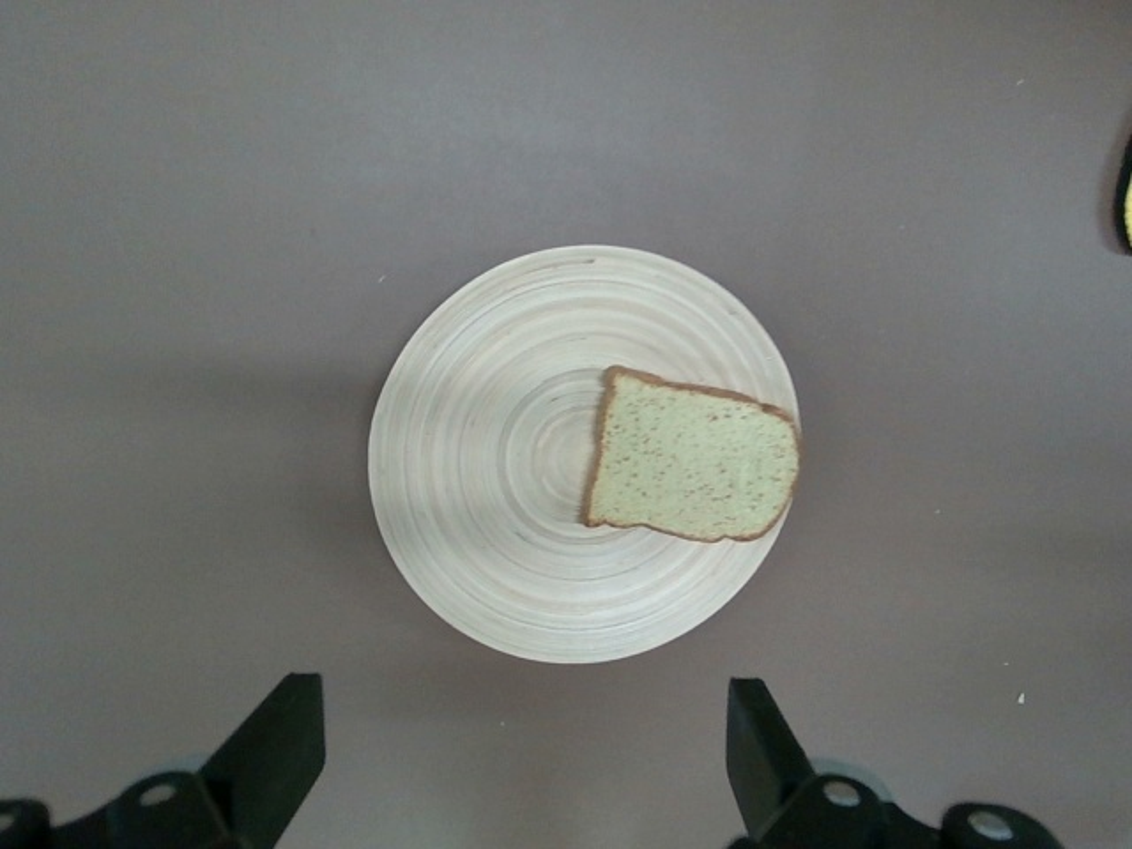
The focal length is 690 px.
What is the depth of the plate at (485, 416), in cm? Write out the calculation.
Real span ≈ 29.6 cm
Edges: (551, 660), (610, 247)
Apparent span = √((610 - 551)² + (660 - 247)²) = 417 px
Distance from the camera = focal length · real span / apparent span = 690 · 29.6 / 417 = 49.0 cm
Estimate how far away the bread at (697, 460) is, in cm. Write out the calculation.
Real span ≈ 13.9 cm
Edges: (598, 445), (796, 476)
Apparent span = √((796 - 598)² + (476 - 445)²) = 200 px
Distance from the camera = focal length · real span / apparent span = 690 · 13.9 / 200 = 48.0 cm
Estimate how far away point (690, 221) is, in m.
0.475
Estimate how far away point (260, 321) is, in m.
0.445
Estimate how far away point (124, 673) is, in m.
0.490
